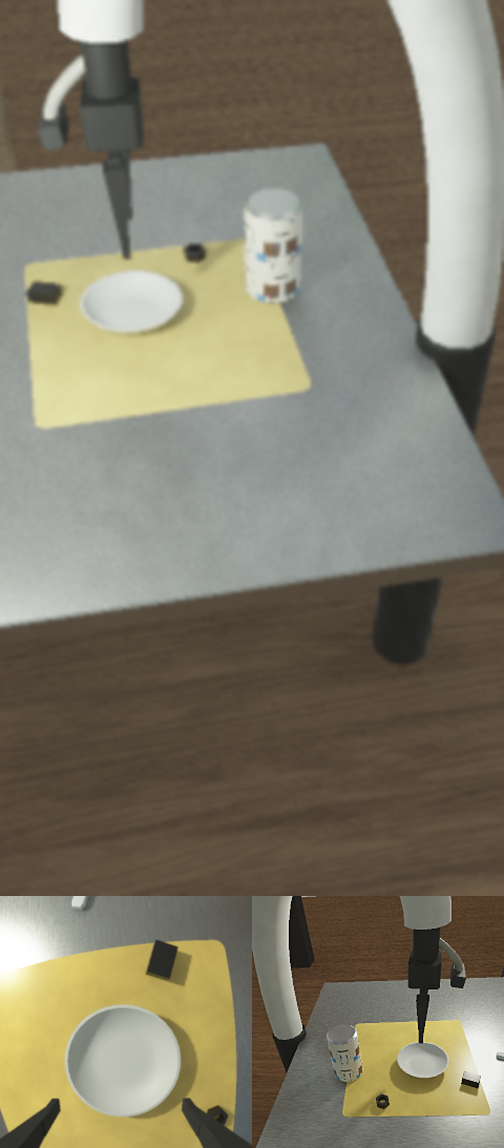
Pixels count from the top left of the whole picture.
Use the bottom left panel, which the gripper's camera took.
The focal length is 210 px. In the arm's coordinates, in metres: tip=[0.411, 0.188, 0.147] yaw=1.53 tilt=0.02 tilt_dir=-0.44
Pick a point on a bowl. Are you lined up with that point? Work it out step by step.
Bowl: pixel (122, 1060)
Going straight down, the gripper lands at: (121, 1064)
Offset right in the image ≈ 0.002 m
Offset up in the image ≈ 0.003 m
Image right, in the arm's axes = (cos(yaw), sin(yaw)) = (cos(1.53), sin(1.53)) = (0.041, 0.999)
Image up, in the arm's axes = (-sin(yaw), cos(yaw)) = (-0.999, 0.041)
Move = offset right * image right + offset up * image up = 0.002 * (0.041, 0.999) + 0.003 * (-0.999, 0.041) = (-0.003, 0.002) m
Target = tip + move = (0.411, 0.188) + (-0.003, 0.002) = (0.408, 0.190) m
Distance to move = sqrt((-0.003)^2 + 0.002^2) = 0.004 m
Lined up (within 0.02 m)? 0.004 < 0.02, so yes
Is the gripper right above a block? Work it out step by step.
Block: pixel (161, 960)
Going straight down, the gripper lands at: (121, 1064)
Offset right in the image ≈ 0.042 m
Offset up in the image ≈ 0.109 m
Image right, in the arm's axes = (cos(yaw), sin(yaw)) = (cos(1.53), sin(1.53)) = (0.041, 0.999)
Image up, in the arm's axes = (-sin(yaw), cos(yaw)) = (-0.999, 0.041)
Move = offset right * image right + offset up * image up = 0.042 * (0.041, 0.999) + 0.109 * (-0.999, 0.041) = (-0.107, 0.046) m
Target = tip + move = (0.411, 0.188) + (-0.107, 0.046) = (0.304, 0.234) m
Distance to move = sqrt((-0.107)^2 + 0.046^2) = 0.116 m
Lined up (within 0.02 m)? 0.116 >= 0.02, so no
